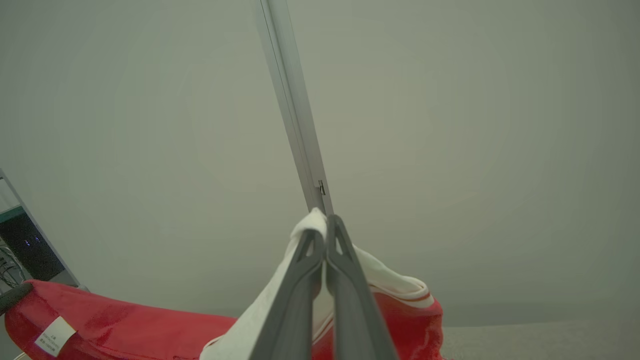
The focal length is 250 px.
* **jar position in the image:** Not found.
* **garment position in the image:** <125, 324>
